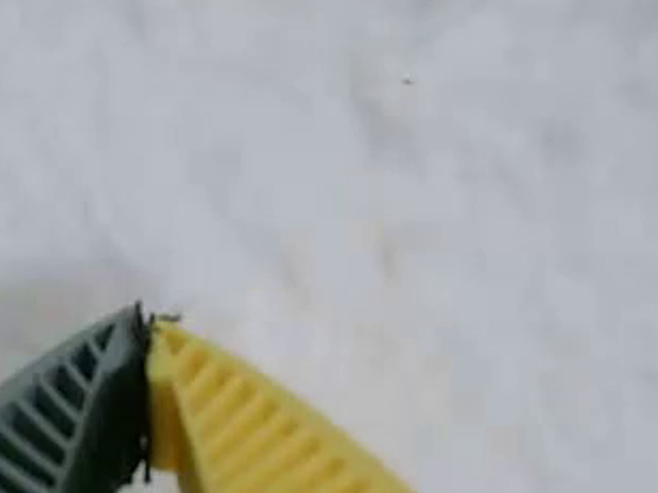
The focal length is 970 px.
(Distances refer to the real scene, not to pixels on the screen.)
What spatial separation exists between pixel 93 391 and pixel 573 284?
71 millimetres

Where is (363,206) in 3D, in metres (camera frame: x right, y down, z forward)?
(0.005, -0.006, 0.141)

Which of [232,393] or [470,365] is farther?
[470,365]

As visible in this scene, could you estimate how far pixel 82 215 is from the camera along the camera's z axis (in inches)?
5.39

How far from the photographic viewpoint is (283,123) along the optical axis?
140 mm

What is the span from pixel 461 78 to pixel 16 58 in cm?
6.6

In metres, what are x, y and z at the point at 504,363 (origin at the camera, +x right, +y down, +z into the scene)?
(0.024, 0.016, 0.141)

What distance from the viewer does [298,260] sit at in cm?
13.9

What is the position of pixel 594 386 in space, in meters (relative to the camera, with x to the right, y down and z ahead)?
(0.037, 0.019, 0.142)

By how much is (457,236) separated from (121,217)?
4.8 cm

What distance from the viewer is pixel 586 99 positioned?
5.66 inches

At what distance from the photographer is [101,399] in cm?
10.6

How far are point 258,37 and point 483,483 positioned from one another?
0.071 m

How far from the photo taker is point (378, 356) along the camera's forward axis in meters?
0.139

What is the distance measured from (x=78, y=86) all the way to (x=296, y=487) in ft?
0.231

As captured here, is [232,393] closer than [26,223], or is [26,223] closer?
[232,393]

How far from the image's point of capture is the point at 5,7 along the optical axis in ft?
0.454

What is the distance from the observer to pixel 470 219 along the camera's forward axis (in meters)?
0.142

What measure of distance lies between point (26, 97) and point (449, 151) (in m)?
0.062

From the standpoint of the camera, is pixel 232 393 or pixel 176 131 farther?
pixel 176 131

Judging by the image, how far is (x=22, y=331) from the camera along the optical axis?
0.443 ft
